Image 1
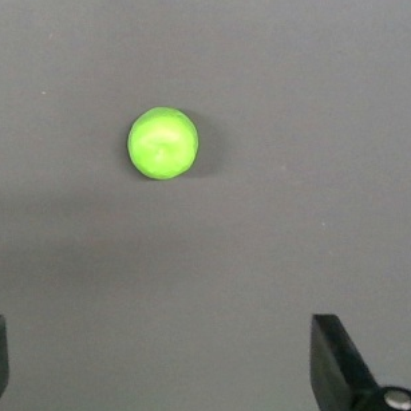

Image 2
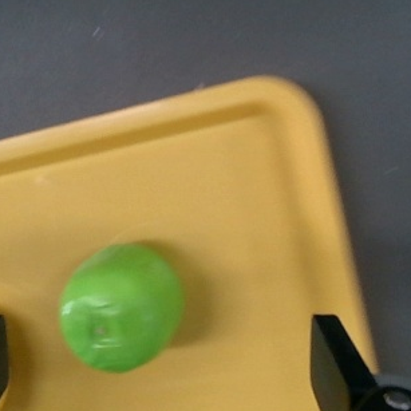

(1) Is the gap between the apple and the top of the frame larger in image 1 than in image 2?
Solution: no
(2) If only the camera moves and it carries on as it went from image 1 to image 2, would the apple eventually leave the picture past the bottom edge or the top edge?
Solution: the bottom edge
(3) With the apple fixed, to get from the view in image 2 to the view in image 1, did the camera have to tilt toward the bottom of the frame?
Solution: yes
